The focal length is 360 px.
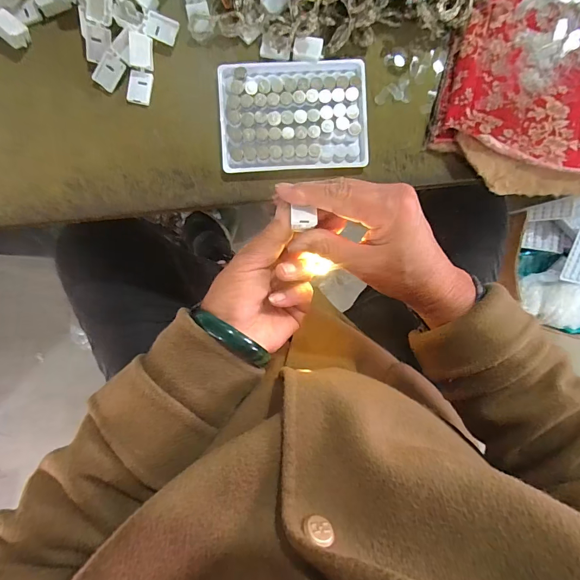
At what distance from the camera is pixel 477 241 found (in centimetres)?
40.0

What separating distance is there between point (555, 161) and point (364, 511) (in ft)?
1.058

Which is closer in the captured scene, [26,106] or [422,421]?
[422,421]

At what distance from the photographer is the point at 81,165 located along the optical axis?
1.032 feet

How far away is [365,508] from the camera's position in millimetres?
185

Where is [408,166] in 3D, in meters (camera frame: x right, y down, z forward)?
(0.108, -0.113, 0.325)

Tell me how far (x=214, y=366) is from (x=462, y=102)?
299 millimetres

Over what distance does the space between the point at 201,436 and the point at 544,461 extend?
9.93 inches

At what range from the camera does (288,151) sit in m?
0.315

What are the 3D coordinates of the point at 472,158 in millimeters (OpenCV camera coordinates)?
(158, -113, 307)

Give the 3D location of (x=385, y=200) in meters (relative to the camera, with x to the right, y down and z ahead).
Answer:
(0.063, -0.060, 0.235)

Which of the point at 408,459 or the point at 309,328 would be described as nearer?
the point at 408,459

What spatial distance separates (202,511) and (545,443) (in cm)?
24.8

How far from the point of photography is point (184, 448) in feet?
0.790

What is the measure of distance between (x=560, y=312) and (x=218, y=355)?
78.1cm

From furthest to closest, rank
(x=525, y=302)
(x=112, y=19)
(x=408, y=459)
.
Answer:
1. (x=525, y=302)
2. (x=112, y=19)
3. (x=408, y=459)

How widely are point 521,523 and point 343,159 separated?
0.923ft

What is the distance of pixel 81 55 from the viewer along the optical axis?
0.309 metres

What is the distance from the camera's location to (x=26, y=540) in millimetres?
224

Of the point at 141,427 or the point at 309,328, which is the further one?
the point at 309,328

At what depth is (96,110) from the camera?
31.3 cm

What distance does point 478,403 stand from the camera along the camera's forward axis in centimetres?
27.3

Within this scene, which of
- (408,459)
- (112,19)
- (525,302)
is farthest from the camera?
(525,302)
